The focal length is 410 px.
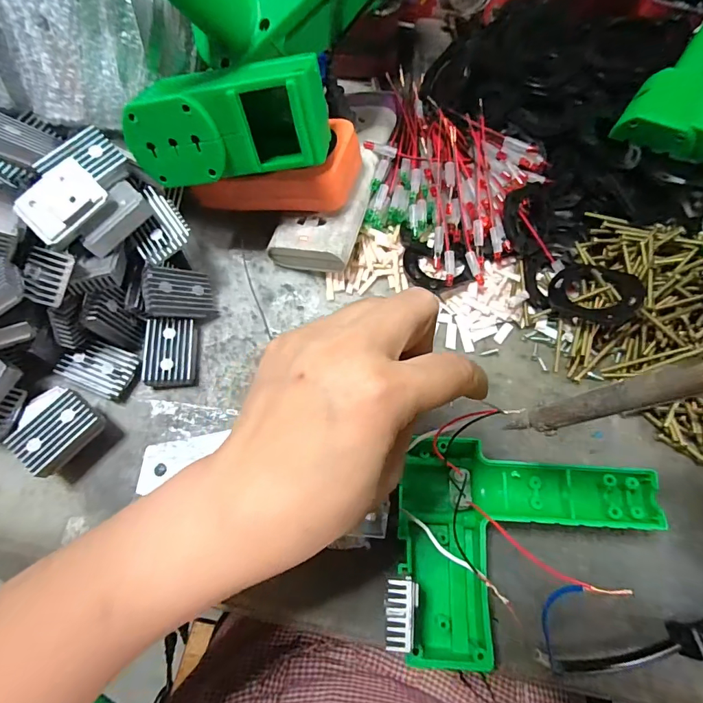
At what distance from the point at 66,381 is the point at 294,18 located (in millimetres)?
275

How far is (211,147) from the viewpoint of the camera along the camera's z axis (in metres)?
0.251

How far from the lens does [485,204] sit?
310mm

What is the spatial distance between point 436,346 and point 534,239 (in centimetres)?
11.3

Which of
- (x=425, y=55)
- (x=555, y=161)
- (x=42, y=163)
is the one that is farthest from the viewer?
(x=425, y=55)

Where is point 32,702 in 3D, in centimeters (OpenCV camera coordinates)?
(-12.1, 13.3, 15.7)

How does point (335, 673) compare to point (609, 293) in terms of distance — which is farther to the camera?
point (335, 673)

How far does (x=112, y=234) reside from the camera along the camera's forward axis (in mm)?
254

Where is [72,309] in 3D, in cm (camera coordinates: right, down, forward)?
(-17.6, -2.7, 26.1)

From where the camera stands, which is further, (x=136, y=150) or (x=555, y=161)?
(x=555, y=161)

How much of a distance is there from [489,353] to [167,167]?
9.82 inches

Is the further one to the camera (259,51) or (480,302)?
(480,302)

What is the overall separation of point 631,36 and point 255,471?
0.458 meters

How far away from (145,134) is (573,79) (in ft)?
1.093

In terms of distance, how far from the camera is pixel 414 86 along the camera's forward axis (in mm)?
387

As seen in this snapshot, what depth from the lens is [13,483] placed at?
26.3 centimetres

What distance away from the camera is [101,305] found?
0.262 m

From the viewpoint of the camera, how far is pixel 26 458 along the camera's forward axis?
0.241 meters

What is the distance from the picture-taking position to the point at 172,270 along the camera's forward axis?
11.22 inches

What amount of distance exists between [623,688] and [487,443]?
149 millimetres

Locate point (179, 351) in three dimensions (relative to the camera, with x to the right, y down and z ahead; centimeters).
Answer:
(-11.9, 0.0, 28.7)

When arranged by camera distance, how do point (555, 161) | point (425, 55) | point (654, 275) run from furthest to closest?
point (425, 55)
point (555, 161)
point (654, 275)

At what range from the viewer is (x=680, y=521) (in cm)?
26.7
